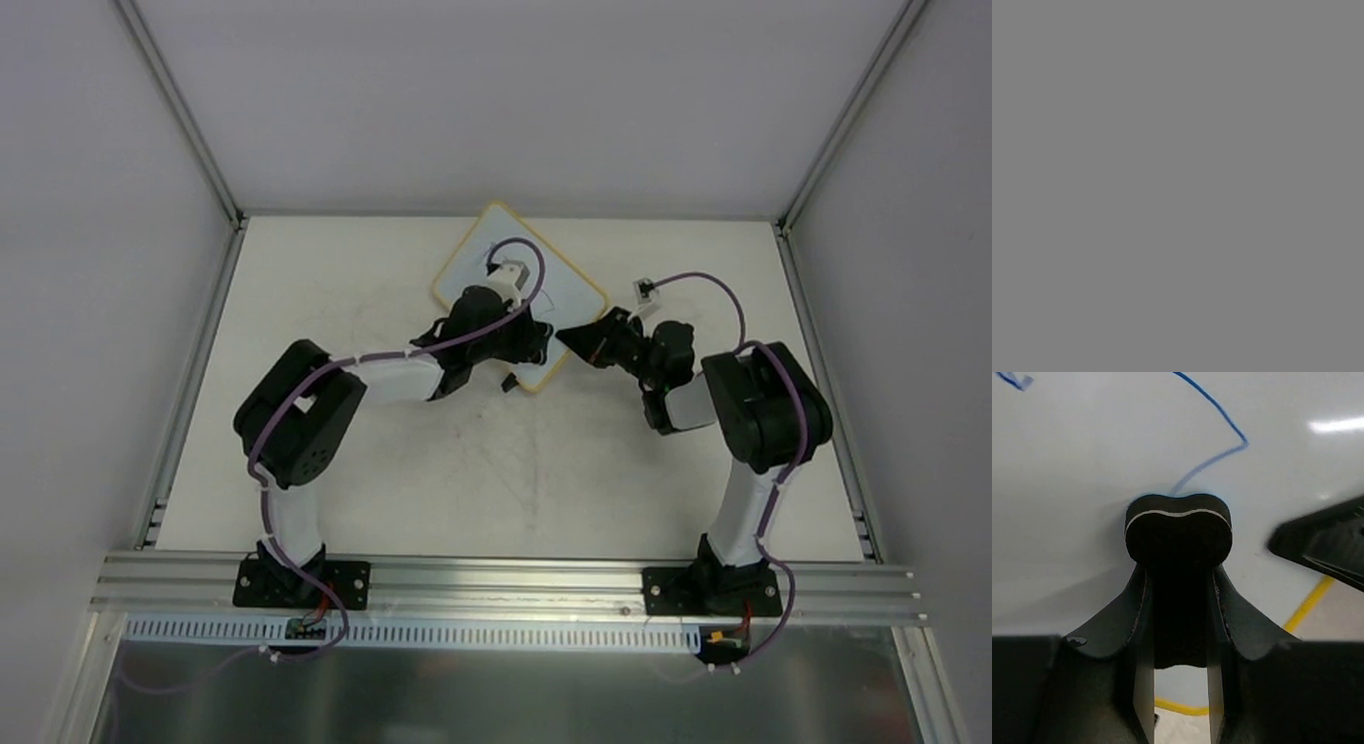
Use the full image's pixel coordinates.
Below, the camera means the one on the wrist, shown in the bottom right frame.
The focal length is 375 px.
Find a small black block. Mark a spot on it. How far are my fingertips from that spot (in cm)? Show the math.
Where the fingertips would meet: pixel (1184, 570), depth: about 14.9 cm
Small black block: pixel (1178, 530), depth: about 12.7 cm
Forward = object depth - fingertip depth = 12.7 - 14.9 = -2.2 cm
Right of the fingertips: about -0.2 cm
Down from the fingertips: about -1.6 cm
Total distance = sqrt(forward^2 + right^2 + down^2) = sqrt((-2.2)^2 + (-0.2)^2 + (-1.6)^2) = 2.7 cm
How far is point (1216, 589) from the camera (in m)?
0.114
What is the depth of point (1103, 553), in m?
0.140
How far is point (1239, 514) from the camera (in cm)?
14.2
